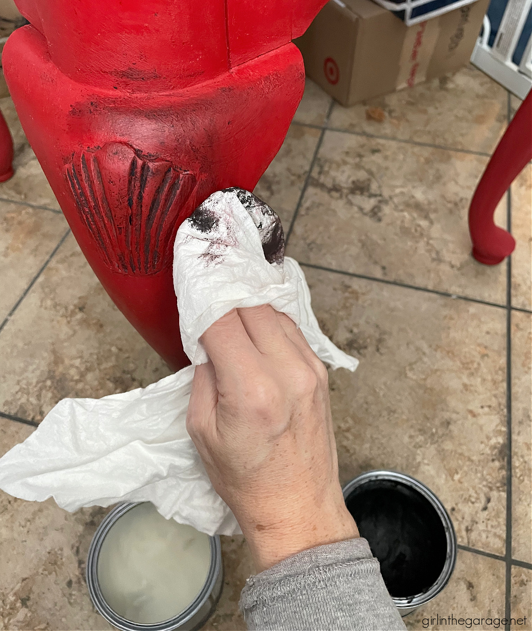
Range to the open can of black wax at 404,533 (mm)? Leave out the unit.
529
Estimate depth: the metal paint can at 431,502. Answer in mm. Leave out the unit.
516
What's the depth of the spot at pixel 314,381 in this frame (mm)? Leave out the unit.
386
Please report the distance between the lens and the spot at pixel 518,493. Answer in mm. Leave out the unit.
578
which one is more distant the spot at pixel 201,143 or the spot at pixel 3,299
spot at pixel 3,299
